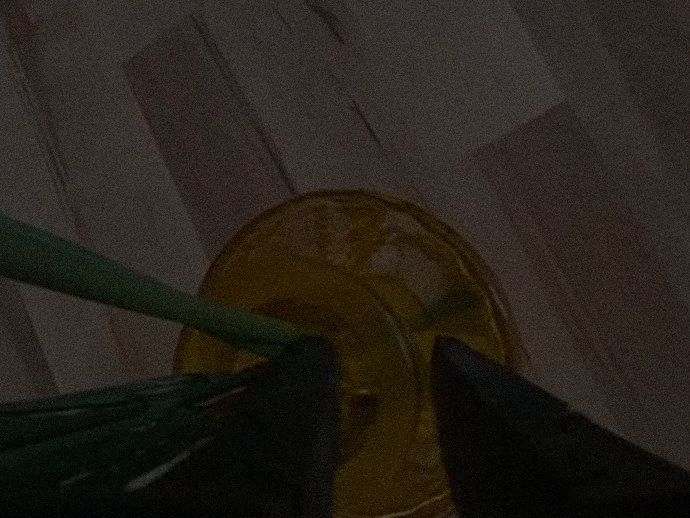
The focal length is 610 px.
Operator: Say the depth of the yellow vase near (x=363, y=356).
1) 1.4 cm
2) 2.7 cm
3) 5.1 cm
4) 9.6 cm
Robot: 4
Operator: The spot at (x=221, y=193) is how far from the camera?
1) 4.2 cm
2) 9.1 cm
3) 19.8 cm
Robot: 3
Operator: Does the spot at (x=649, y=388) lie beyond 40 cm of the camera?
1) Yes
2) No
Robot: 2
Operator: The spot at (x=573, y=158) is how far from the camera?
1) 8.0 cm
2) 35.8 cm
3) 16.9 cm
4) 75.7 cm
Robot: 3
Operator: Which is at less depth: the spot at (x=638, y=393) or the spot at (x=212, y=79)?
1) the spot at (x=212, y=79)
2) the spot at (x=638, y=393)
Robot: 2
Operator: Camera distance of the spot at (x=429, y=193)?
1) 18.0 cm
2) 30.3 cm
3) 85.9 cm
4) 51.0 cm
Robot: 1
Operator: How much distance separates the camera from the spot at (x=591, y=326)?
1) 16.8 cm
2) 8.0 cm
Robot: 1
